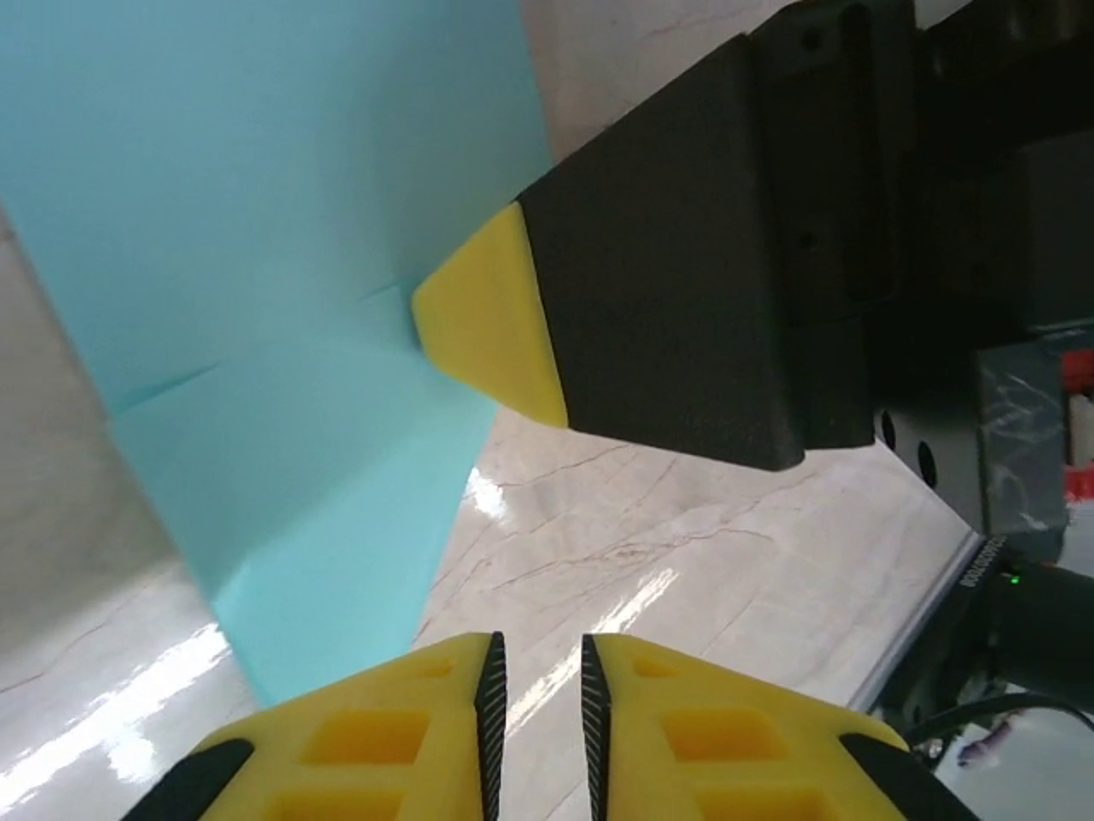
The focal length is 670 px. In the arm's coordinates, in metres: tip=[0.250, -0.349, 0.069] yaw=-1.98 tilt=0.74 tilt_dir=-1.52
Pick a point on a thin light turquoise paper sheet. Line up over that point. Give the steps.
Thin light turquoise paper sheet: pixel (236, 178)
Spot straight below the gripper: (371, 561)
Offset right in the image ≈ -0.022 m
Offset up in the image ≈ 0.070 m
Image right, in the arm's axes = (cos(yaw), sin(yaw)) = (cos(-1.98), sin(-1.98)) = (-0.398, -0.917)
Image up, in the arm's axes = (-sin(yaw), cos(yaw)) = (0.917, -0.398)
Move = offset right · image right + offset up · image up = -0.022 · (-0.398, -0.917) + 0.070 · (0.917, -0.398) = (0.073, -0.008) m
Goal = tip + move = (0.250, -0.349) + (0.073, -0.008) = (0.323, -0.357) m
Length of the move = √(0.073² + (-0.008)²) = 0.073 m
Already lined up (within 0.02 m)? 0.073 ≥ 0.02, so no
